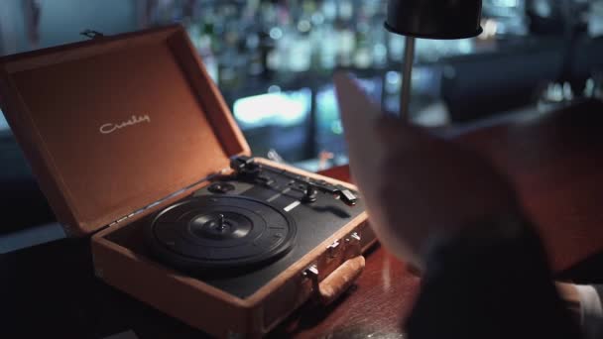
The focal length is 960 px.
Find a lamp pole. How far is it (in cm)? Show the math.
Position in the image: (407, 79)
Opposite edges: (404, 120), (410, 37)
Size in the image = sqrt((410 - 404)**2 + (120 - 37)**2) = 83 px
Physical size ~ 12.4 cm
Distance = focal length * physical size / size in the image = 960 * 12.4 / 83 = 143.4 cm
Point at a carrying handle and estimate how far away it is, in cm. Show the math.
Position in the image: (337, 280)
Opposite edges: (316, 295), (364, 260)
Size in the image = sqrt((364 - 316)**2 + (295 - 260)**2) = 59 px
Physical size ~ 7.8 cm
Distance = focal length * physical size / size in the image = 960 * 7.8 / 59 = 126.9 cm
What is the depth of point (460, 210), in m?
0.905
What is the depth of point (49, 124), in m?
1.346
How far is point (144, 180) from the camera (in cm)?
142.2
